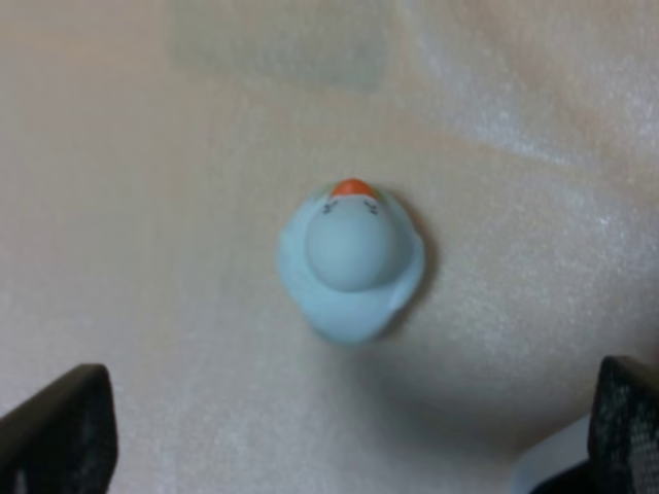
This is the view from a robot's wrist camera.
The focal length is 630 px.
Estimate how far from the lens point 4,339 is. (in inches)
Somewhere near 8.7 inches.
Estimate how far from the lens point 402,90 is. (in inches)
Somewhere near 7.6 inches.
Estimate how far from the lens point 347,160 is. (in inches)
Somewhere near 7.8 inches.
